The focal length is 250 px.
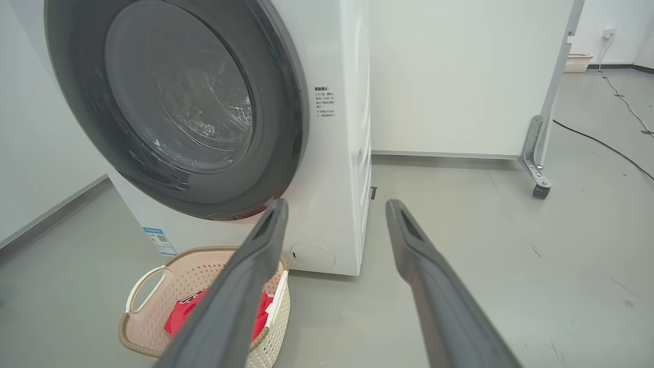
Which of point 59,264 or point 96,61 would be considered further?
point 59,264

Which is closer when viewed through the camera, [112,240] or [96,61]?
[96,61]

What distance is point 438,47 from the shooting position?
77.7 centimetres

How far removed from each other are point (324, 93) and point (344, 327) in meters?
0.459

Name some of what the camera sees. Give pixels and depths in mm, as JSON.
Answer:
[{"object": "door", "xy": [286, 128], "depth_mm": 366}]

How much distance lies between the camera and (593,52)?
2199 mm

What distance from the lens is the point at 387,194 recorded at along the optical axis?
89.4 centimetres

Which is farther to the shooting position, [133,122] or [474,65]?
[474,65]

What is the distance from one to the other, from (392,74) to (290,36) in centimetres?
62.1

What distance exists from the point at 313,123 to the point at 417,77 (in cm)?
61.8

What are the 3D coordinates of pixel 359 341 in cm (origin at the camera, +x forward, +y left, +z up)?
(49.5, -6.7, -31.3)

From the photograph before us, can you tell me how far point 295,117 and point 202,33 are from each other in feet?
0.654

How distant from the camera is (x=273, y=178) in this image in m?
0.418

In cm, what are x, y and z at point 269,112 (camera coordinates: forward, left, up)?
(36.6, 8.2, 10.4)

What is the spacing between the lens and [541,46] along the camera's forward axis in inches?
27.77

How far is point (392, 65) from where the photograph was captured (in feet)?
2.758

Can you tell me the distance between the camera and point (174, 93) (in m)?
0.466

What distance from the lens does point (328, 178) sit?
446mm
